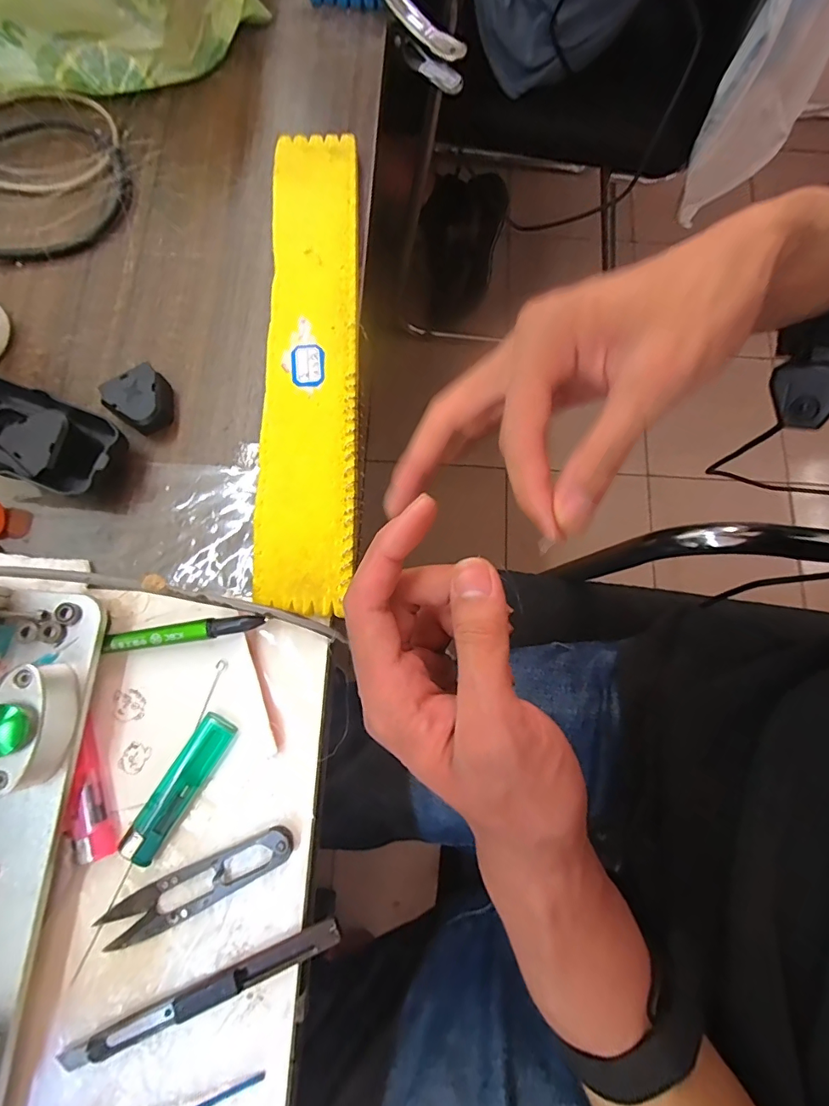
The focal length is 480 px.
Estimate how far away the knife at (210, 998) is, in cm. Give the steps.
Edges: (61, 1066), (338, 928)
Physical span across the line of sight ≈ 15.4 cm
Apparent span = sqrt((338 - 61)^2 + (1066 - 928)^2) = 309 px
Depth = focal length * physical span / apparent span = 480 * 15.4 / 309 = 23.9 cm
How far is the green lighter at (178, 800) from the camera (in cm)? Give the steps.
Edges: (226, 719), (130, 862)
Physical span across the line of sight ≈ 9.2 cm
Apparent span = sqrt((226 - 130)^2 + (862 - 719)^2) = 172 px
Depth = focal length * physical span / apparent span = 480 * 9.2 / 172 = 25.7 cm
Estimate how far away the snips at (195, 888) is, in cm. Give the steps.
Edges: (95, 926), (286, 827)
Physical span across the line of sight ≈ 11.1 cm
Apparent span = sqrt((286 - 95)^2 + (926 - 827)^2) = 215 px
Depth = focal length * physical span / apparent span = 480 * 11.1 / 215 = 24.8 cm
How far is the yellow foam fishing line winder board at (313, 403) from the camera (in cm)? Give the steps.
Edges: (313, 134), (307, 617)
Physical span across the line of sight ≈ 31.9 cm
Apparent span = sqrt((313 - 307)^2 + (617 - 134)^2) = 483 px
Depth = focal length * physical span / apparent span = 480 * 31.9 / 483 = 31.7 cm
